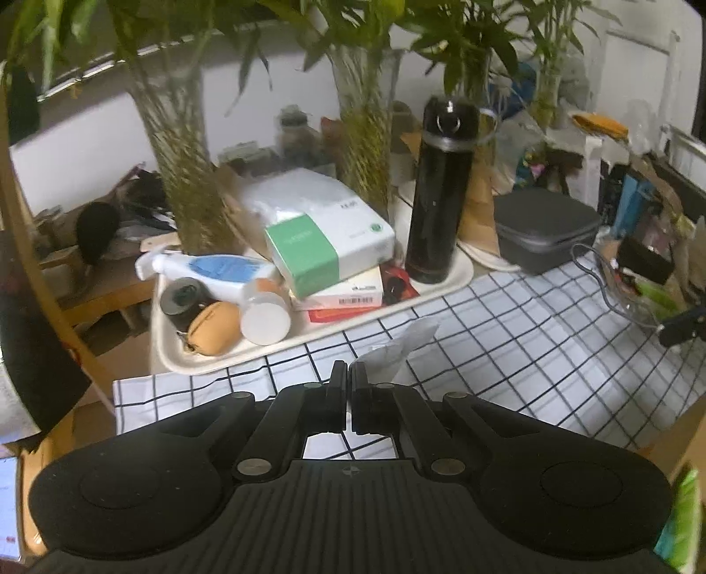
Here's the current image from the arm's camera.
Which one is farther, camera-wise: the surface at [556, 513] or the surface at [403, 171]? The surface at [403, 171] is the farther one.
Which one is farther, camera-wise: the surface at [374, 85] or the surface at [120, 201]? The surface at [120, 201] is the farther one.
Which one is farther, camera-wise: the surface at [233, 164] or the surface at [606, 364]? The surface at [233, 164] is the farther one.
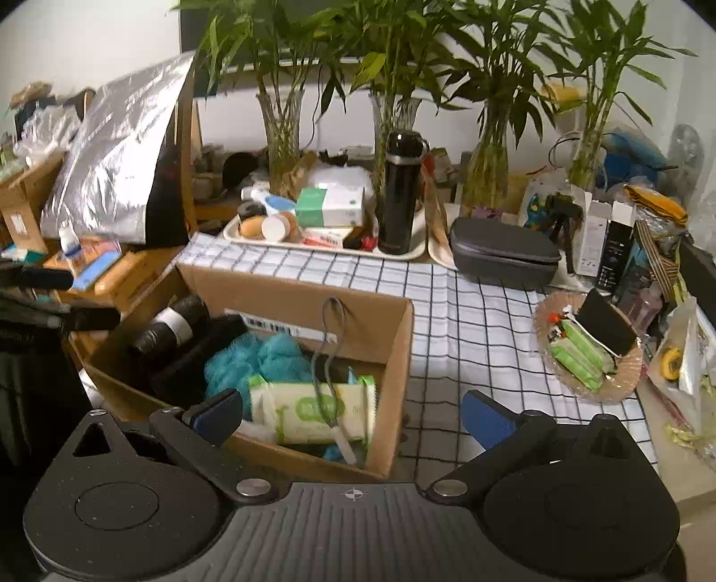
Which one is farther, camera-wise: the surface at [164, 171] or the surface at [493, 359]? The surface at [164, 171] is the farther one.
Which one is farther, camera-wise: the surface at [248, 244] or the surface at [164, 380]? The surface at [248, 244] is the farther one.
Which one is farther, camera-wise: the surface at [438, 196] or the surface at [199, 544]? The surface at [438, 196] is the farther one.
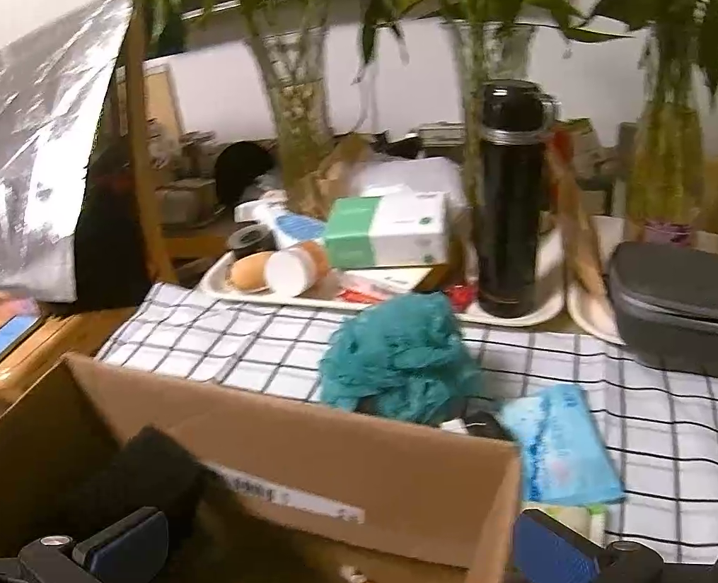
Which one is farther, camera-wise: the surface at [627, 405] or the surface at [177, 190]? The surface at [177, 190] is the farther one.
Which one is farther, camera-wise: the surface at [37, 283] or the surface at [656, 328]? The surface at [37, 283] is the farther one.
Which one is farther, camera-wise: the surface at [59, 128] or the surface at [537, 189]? The surface at [59, 128] is the farther one.
